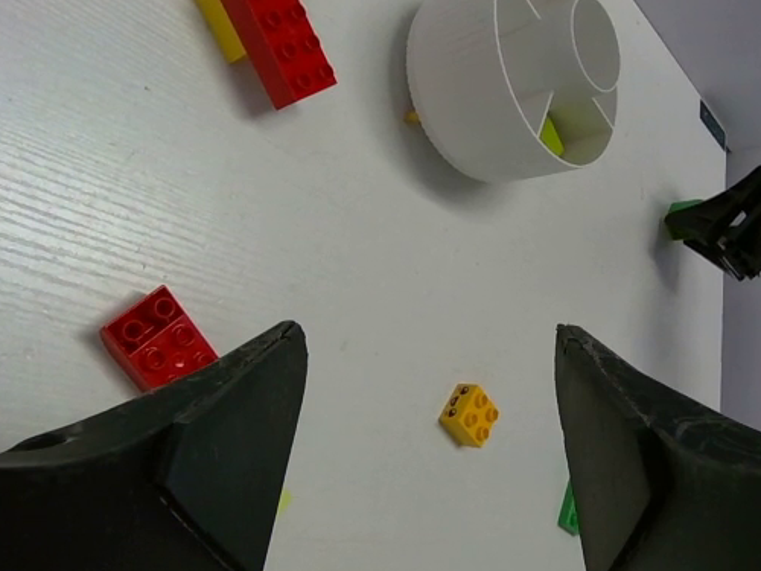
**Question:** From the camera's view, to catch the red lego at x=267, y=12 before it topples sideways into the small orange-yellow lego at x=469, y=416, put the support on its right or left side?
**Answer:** right

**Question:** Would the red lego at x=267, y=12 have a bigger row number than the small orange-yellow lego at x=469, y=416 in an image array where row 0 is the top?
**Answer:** no

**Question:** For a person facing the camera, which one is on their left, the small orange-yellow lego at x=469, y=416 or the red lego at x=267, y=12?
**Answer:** the small orange-yellow lego

